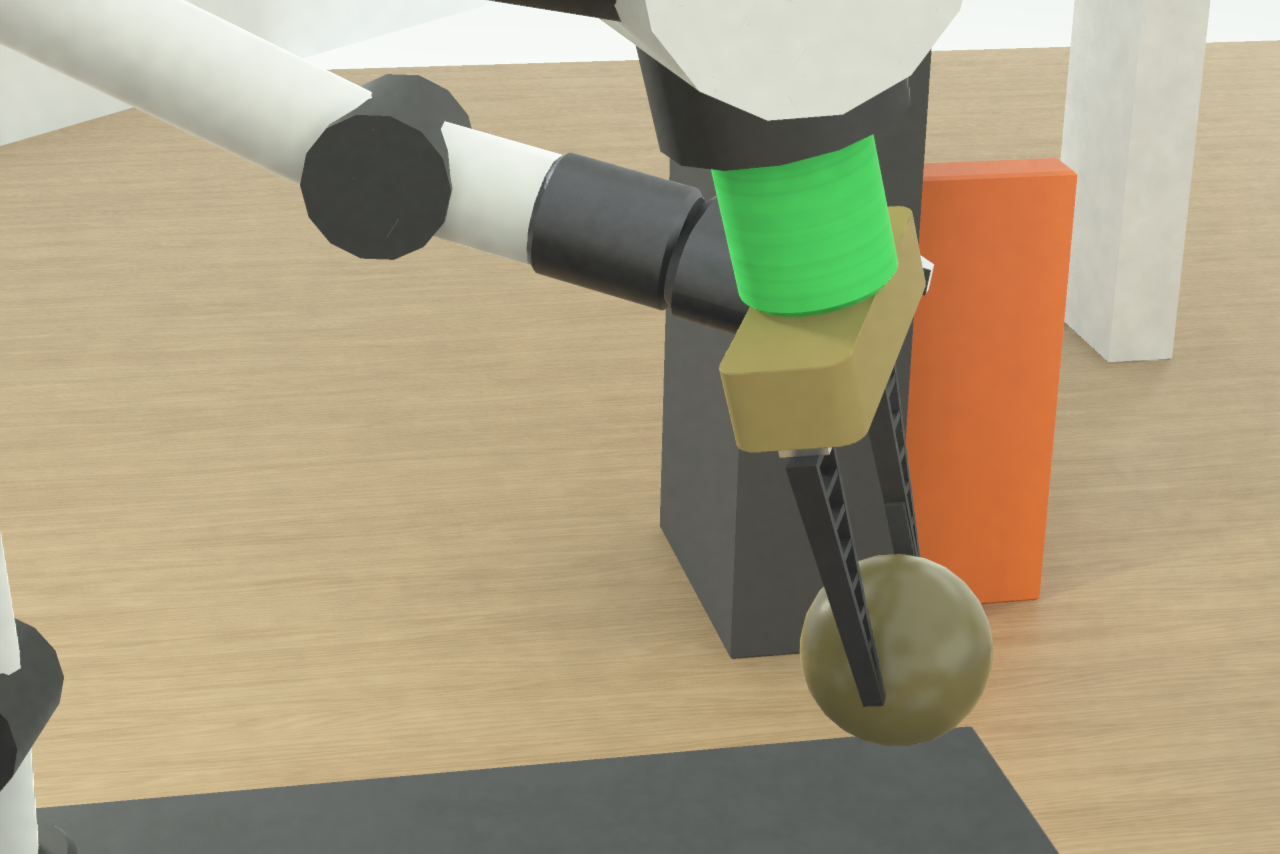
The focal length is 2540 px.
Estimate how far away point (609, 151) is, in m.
4.984
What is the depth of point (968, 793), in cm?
126.9
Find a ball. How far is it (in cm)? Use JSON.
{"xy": [912, 653], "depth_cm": 85.0}
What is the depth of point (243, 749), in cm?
276.5
